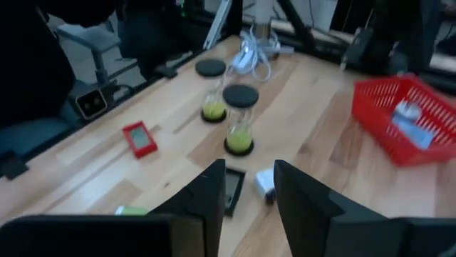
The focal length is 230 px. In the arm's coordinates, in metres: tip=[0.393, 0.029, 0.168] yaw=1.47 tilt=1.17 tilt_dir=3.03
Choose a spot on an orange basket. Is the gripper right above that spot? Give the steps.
Orange basket: at (380, 93)
Spot straight below the gripper: below the image
Offset right in the image ≈ 0.258 m
Offset up in the image ≈ 0.270 m
Image right, in the arm's axes = (cos(yaw), sin(yaw)) = (cos(1.47), sin(1.47)) = (0.101, 0.995)
Image up, in the arm's axes = (-sin(yaw), cos(yaw)) = (-0.995, 0.101)
Move = offset right × image right + offset up × image up = 0.258 × (0.101, 0.995) + 0.270 × (-0.995, 0.101) = (-0.243, 0.284) m
Goal = tip + move = (0.393, 0.029) + (-0.243, 0.284) = (0.150, 0.313) m
Distance to move = √((-0.243)² + 0.284²) = 0.374 m
Lined up (within 0.02 m)? 0.374 ≥ 0.02, so no
